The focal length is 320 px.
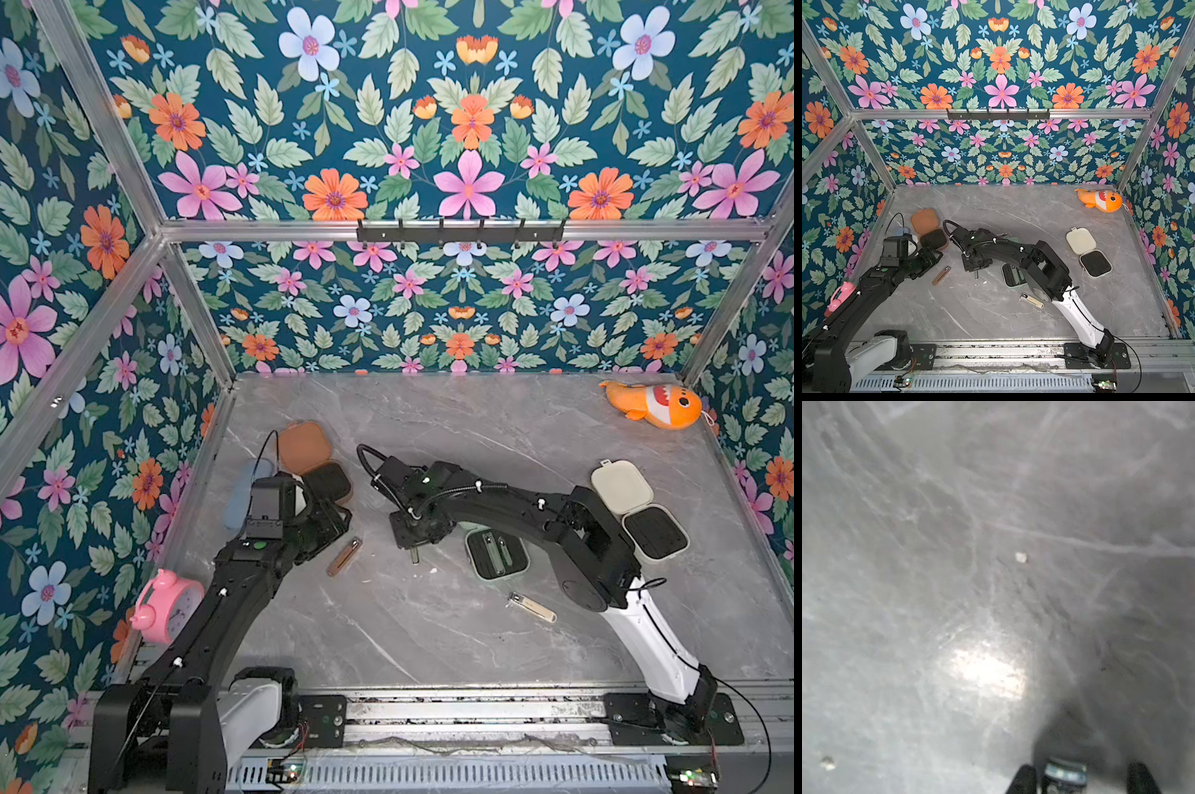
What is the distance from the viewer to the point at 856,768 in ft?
0.380

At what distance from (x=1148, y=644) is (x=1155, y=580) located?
16 mm

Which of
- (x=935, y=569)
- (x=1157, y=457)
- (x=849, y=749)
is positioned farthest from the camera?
(x=849, y=749)

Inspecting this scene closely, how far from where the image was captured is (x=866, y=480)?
9.3 cm

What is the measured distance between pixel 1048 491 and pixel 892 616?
0.055 meters

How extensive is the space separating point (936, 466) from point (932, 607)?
0.035 meters

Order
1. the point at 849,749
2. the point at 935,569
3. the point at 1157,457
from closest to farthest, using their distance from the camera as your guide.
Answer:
the point at 1157,457 → the point at 935,569 → the point at 849,749

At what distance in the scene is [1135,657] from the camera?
0.081 meters

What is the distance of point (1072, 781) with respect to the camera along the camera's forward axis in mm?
91

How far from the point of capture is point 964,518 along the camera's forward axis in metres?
0.087

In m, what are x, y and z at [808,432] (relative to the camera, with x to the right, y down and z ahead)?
(-0.047, -0.040, 0.095)

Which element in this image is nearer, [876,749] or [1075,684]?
[1075,684]

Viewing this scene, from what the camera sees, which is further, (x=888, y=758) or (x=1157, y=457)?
(x=888, y=758)

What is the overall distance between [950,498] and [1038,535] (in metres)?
0.024

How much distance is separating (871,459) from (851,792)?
0.326 feet

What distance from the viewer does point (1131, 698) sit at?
0.084 m

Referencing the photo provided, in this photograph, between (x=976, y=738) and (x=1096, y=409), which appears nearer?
(x=1096, y=409)

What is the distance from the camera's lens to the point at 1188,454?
0.068 metres

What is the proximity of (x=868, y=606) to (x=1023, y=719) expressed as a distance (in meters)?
0.054

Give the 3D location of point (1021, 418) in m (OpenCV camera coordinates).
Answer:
(0.006, -0.040, 0.078)

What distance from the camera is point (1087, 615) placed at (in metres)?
0.083

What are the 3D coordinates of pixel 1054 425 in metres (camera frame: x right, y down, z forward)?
(0.014, -0.038, 0.076)

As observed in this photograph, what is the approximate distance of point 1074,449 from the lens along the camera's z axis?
7.6 centimetres
